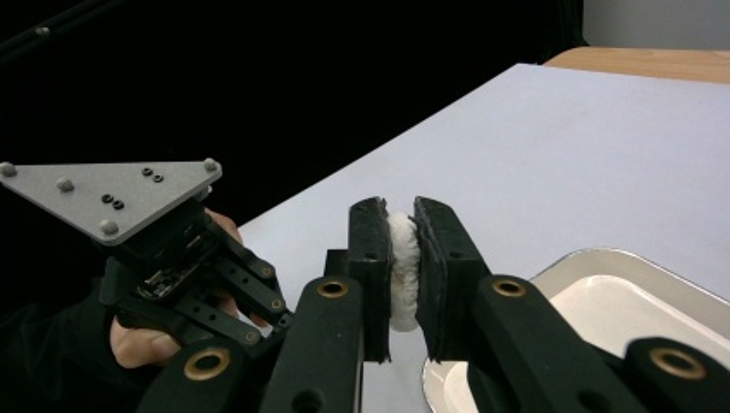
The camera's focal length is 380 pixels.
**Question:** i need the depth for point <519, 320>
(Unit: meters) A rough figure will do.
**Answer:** Approximately 0.06 m

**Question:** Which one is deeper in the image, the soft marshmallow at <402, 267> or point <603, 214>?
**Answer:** Point <603, 214>

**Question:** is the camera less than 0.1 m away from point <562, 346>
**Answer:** Yes

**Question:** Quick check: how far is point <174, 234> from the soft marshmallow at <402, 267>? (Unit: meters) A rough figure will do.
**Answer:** Approximately 0.15 m

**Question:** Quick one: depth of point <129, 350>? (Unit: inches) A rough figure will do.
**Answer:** Approximately 9 in

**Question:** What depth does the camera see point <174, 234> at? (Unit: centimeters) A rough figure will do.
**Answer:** Approximately 20 cm

